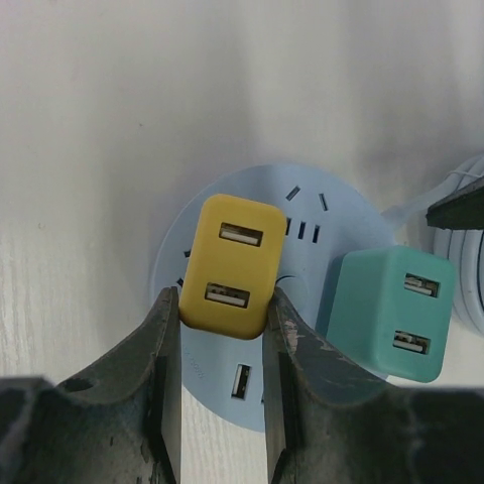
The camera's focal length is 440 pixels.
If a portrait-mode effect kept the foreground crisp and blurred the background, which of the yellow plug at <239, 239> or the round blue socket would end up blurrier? The round blue socket.
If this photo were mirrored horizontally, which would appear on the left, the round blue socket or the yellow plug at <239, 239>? The round blue socket.
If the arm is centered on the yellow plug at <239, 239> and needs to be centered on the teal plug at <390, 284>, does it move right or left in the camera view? Right.
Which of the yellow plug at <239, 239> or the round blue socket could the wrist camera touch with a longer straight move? The round blue socket.
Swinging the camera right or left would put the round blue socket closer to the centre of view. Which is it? Right.
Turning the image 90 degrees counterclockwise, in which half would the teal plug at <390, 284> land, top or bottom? Top.
